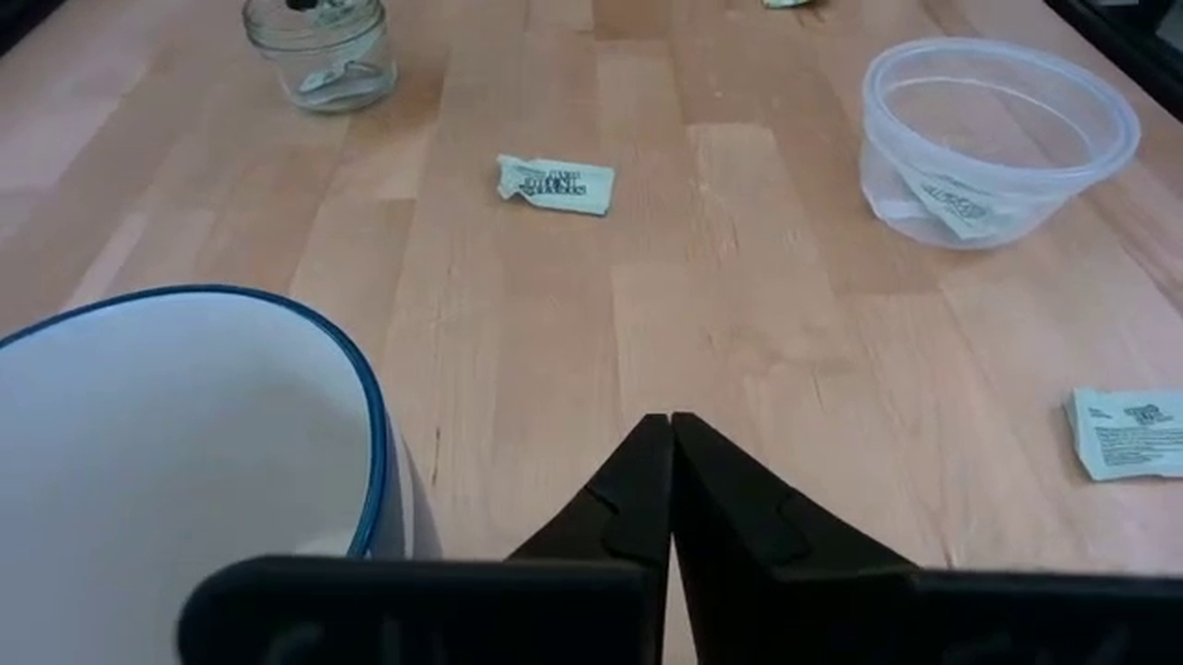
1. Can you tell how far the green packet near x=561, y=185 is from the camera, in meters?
0.295
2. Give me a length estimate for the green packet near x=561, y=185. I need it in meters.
0.055
